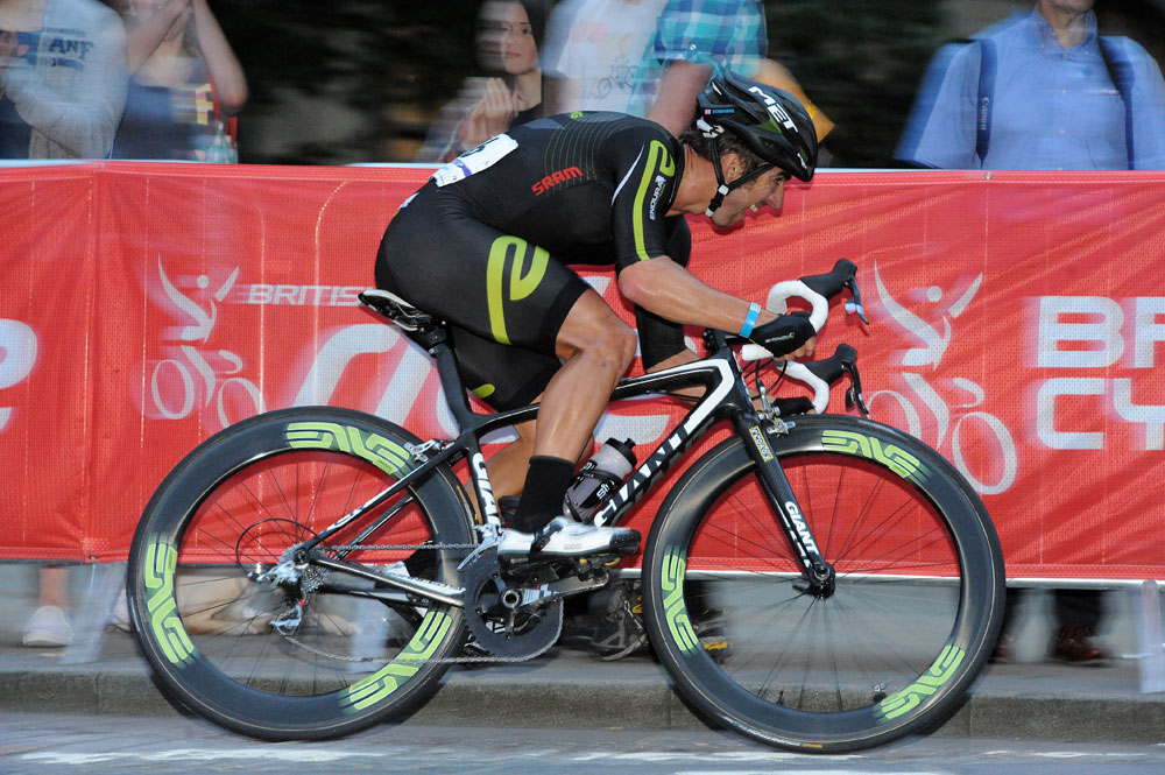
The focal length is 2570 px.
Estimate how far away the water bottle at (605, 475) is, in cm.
794.1
